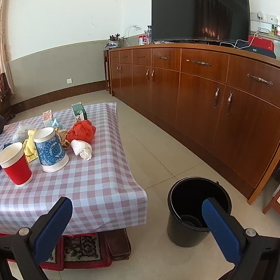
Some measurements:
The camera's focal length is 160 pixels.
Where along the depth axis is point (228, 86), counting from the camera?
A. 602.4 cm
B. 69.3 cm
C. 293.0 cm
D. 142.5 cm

B

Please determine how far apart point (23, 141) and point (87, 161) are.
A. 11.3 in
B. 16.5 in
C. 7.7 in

A

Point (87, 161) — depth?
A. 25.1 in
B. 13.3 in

B

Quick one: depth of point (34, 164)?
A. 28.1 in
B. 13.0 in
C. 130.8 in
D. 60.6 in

B

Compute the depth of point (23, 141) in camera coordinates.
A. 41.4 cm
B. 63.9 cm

A

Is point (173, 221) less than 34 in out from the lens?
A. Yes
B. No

A

